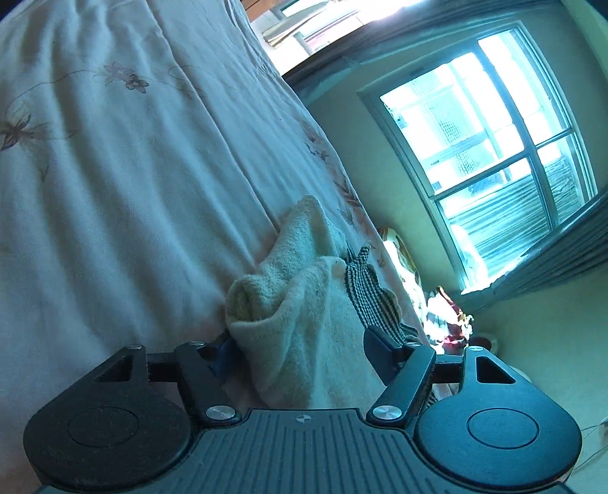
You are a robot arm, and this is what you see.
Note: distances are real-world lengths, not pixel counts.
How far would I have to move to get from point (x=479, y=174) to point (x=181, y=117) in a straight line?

Estimated: 200.0 cm.

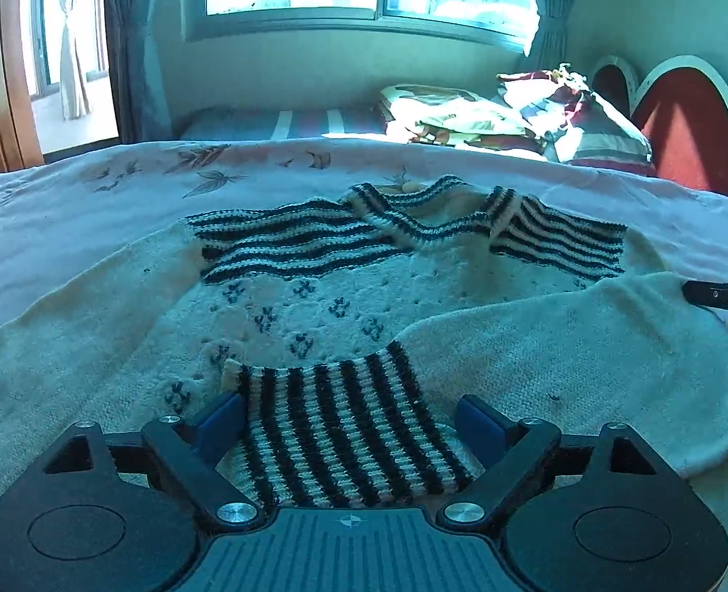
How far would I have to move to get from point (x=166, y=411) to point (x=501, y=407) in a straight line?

Estimated: 13.7 cm.

